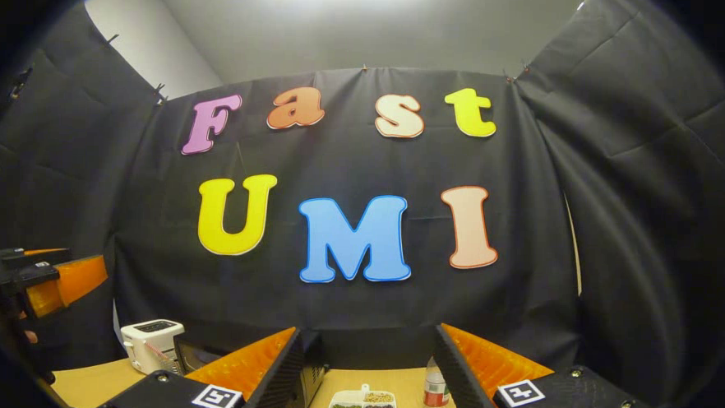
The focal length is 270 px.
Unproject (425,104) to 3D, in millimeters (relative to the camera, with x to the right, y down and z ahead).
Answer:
(239, -439, 932)

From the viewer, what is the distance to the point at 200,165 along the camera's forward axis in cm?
86.8

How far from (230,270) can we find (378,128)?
0.740 meters

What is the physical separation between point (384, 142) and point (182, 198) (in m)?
0.777

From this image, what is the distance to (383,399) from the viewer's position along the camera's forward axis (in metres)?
0.460

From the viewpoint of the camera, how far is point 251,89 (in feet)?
3.209

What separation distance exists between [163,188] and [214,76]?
2187mm

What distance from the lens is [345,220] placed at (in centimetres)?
79.8

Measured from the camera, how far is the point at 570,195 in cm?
71.1

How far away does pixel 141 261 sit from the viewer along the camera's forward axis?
75.5 centimetres

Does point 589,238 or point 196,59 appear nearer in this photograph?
point 589,238

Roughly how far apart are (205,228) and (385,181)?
0.644 metres

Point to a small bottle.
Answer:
[436, 389]

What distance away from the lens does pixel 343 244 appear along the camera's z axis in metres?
0.776

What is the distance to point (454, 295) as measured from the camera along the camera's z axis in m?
0.722

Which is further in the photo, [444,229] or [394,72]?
[394,72]

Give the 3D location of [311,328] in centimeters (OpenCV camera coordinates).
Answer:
(-15.8, 42.6, 70.9)

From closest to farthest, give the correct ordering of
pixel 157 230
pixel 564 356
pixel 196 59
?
pixel 564 356 → pixel 157 230 → pixel 196 59

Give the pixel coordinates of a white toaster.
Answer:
(152, 345)
